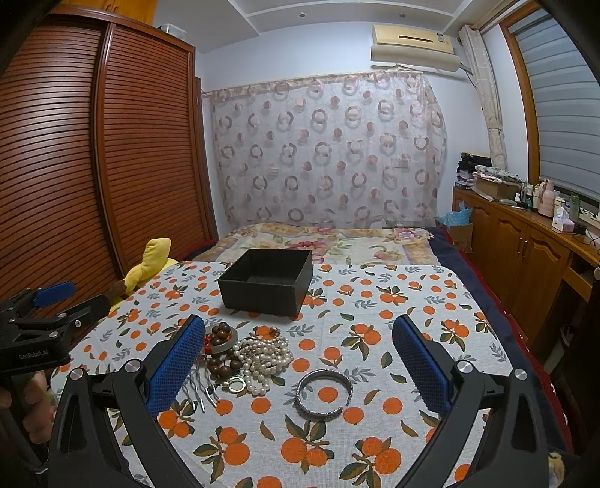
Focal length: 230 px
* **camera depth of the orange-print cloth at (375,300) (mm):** 359
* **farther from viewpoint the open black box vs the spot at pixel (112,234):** spot at pixel (112,234)
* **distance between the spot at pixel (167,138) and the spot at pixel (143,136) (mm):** 190
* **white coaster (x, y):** Not in the image
